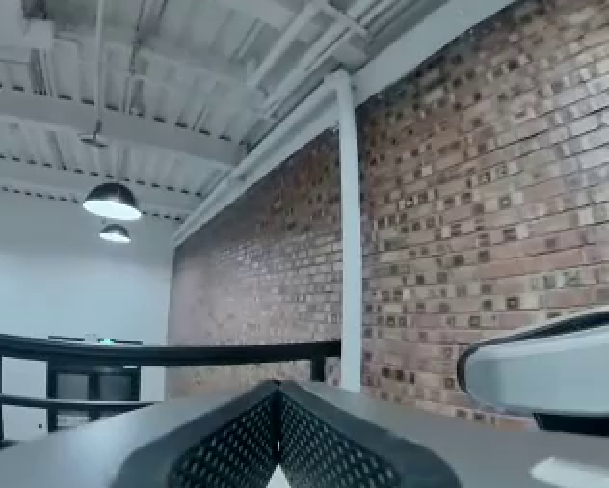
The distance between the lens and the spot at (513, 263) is 0.9 m.
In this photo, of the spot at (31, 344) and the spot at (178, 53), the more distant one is the spot at (178, 53).
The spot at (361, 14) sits 1.3 m from the camera.
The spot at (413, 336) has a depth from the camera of 1.2 m.
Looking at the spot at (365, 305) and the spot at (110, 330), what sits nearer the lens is the spot at (365, 305).
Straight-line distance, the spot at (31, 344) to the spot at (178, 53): 2.1 m.
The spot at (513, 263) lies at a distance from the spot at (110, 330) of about 6.3 m.
